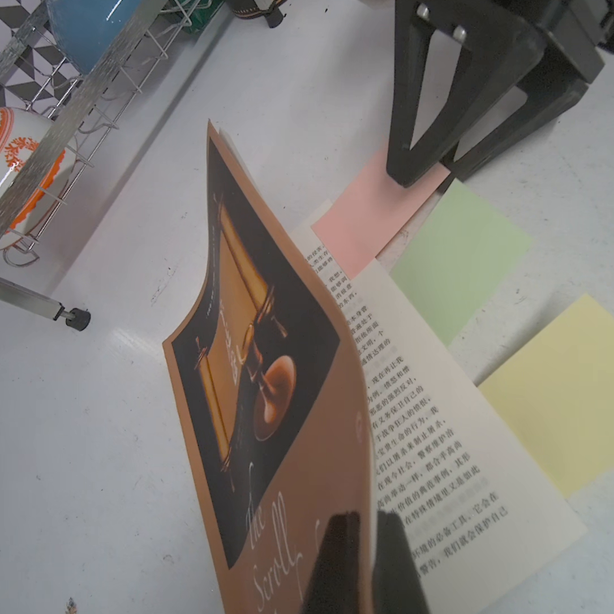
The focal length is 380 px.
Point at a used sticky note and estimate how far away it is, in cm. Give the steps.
Pixel: (468, 247)
Opposite edges: (417, 233), (491, 294)
Size in the image = sqrt((491 - 417)^2 + (294 - 233)^2) = 96 px
Physical size ≈ 4.8 cm
Distance from the camera = focal length * physical size / size in the image = 380 * 4.8 / 96 = 19.0 cm
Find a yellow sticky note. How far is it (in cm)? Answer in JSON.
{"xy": [585, 393], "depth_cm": 15.4}
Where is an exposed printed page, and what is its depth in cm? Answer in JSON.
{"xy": [486, 518], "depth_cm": 15.6}
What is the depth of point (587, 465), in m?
0.15
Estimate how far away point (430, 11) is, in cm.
15.5
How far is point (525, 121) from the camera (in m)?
0.19
